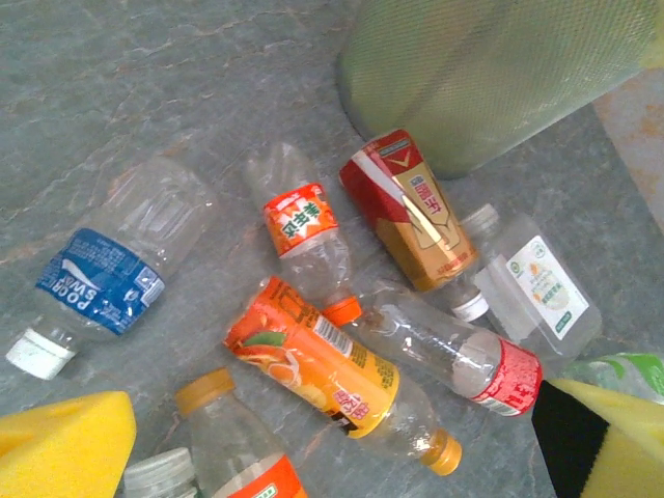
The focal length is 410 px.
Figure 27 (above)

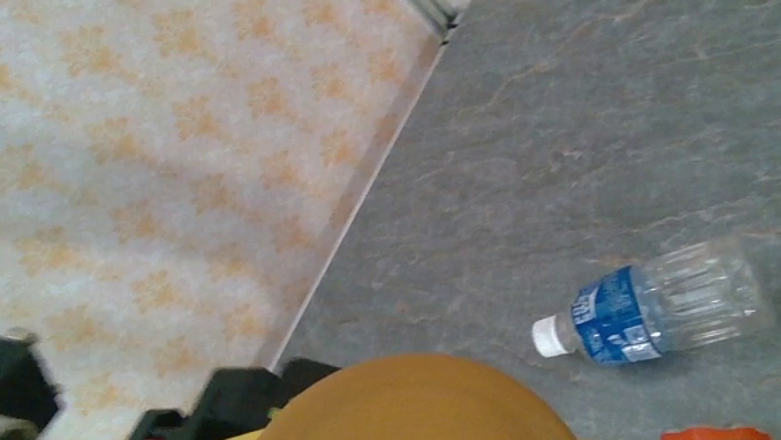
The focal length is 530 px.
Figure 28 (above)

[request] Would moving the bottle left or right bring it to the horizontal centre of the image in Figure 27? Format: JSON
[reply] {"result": "right"}
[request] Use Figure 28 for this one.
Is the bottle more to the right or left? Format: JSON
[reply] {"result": "right"}
